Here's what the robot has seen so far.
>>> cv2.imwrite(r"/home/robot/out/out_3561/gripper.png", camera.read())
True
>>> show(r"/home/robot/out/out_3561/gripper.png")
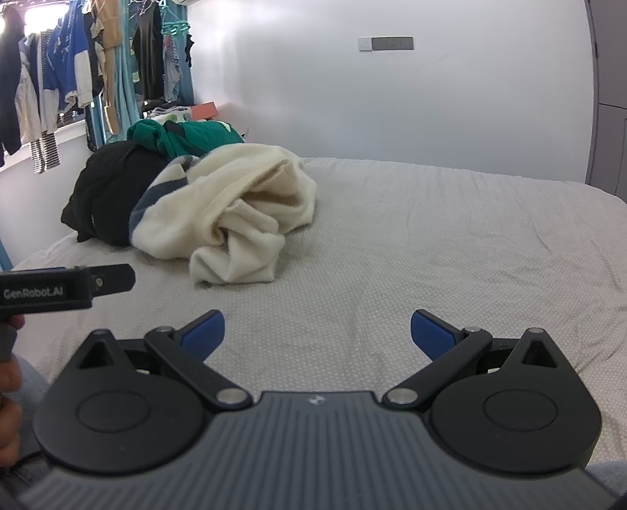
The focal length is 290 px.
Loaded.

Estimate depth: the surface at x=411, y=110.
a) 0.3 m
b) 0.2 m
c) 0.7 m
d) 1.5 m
d)
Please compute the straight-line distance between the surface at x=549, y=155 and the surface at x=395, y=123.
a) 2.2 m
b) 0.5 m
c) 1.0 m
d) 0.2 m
c)
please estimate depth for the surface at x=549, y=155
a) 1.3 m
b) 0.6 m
a)
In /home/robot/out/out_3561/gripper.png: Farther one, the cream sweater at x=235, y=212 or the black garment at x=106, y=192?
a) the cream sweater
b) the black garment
b)
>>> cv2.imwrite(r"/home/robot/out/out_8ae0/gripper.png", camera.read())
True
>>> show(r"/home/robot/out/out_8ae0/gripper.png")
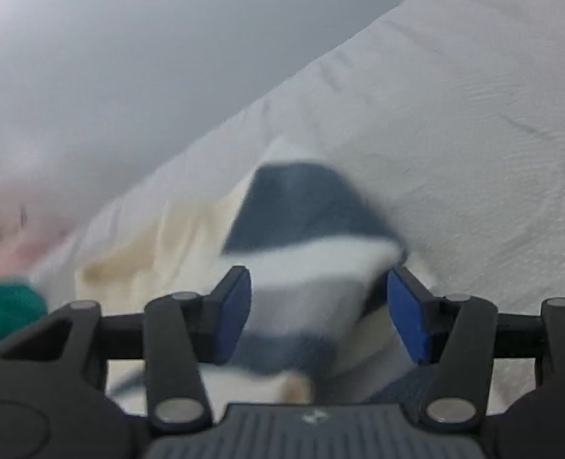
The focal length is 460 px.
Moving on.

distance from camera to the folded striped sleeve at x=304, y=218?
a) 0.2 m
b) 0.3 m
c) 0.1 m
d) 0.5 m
b)
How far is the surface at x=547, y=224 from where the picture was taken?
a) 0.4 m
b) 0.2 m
b)
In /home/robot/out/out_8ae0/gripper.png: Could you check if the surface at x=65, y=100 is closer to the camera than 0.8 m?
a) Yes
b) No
b)
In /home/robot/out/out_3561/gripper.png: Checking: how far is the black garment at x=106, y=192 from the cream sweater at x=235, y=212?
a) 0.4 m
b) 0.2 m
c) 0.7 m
a)
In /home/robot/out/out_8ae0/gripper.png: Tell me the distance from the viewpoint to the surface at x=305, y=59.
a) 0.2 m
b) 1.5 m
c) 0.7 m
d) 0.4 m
b)
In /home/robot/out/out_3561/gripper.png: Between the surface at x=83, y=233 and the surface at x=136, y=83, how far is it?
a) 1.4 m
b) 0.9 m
a)
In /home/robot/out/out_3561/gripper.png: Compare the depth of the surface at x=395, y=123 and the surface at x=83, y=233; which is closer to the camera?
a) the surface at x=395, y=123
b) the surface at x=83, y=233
b)
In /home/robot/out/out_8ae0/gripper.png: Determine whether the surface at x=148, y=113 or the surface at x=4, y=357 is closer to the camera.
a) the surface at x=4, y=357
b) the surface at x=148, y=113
a)
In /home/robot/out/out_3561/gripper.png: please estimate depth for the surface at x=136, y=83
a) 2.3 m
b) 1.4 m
b)
